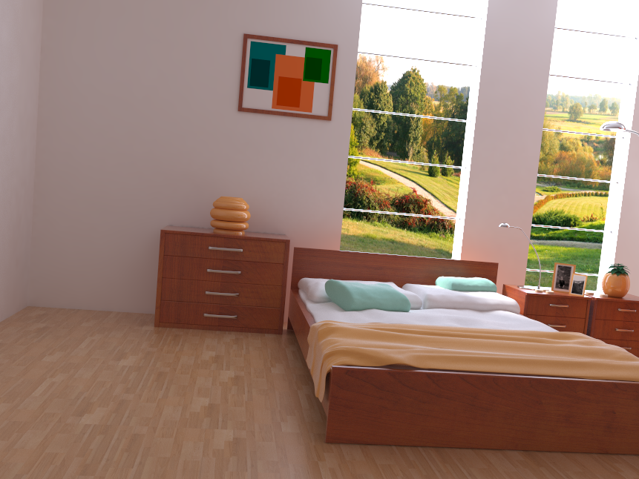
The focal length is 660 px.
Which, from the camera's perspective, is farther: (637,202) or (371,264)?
(637,202)

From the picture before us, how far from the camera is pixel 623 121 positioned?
4.98 metres

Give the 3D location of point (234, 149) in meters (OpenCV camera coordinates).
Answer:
(-0.59, -0.62, 4.53)

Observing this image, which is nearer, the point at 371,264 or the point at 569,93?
the point at 371,264

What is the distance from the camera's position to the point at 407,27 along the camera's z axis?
6.70 metres

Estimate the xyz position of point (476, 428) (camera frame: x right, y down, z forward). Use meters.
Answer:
(0.61, 0.73, 2.54)

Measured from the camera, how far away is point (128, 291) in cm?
452

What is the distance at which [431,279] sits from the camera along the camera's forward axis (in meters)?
4.51

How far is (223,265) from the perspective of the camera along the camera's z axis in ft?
13.7

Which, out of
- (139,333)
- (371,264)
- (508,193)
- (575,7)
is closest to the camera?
(139,333)

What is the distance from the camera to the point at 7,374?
116 inches

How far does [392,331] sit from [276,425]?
2.37 ft

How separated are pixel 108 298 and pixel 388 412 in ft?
8.70

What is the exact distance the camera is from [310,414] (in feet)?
9.10

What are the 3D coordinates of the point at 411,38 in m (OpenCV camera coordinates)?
(0.93, -2.03, 6.71)

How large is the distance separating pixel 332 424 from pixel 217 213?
82.1 inches

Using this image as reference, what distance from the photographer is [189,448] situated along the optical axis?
2307mm

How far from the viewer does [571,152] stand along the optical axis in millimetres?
6698

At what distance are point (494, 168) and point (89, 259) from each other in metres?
2.92

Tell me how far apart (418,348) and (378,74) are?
451cm

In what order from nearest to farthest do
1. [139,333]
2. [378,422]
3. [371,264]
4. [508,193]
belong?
[378,422], [139,333], [371,264], [508,193]

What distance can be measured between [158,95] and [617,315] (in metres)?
3.34

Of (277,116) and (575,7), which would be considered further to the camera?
(575,7)
